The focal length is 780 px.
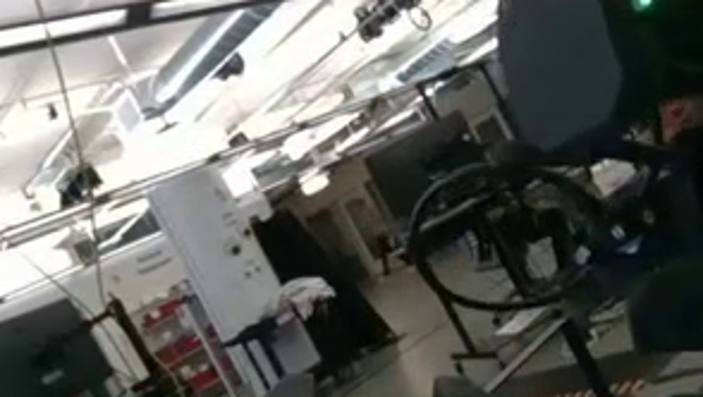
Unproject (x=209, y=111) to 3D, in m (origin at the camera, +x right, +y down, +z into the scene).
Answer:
(-0.886, -0.531, 4.816)

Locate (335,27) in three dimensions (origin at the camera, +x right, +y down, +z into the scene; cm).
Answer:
(-10.6, -103.9, 488.4)

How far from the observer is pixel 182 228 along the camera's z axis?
14.812 feet

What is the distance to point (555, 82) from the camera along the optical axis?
0.283 meters

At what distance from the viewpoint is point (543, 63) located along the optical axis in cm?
28.5

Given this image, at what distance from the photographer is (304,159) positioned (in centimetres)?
501.6

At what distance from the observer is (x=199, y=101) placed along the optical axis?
4778 millimetres

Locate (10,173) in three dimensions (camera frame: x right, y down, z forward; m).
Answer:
(-2.102, -0.153, 4.676)

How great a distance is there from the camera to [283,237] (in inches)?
183.59

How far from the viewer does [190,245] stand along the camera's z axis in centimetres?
451.7

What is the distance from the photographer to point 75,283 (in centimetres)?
459.8

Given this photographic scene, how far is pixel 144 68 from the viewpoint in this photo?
183.41 inches
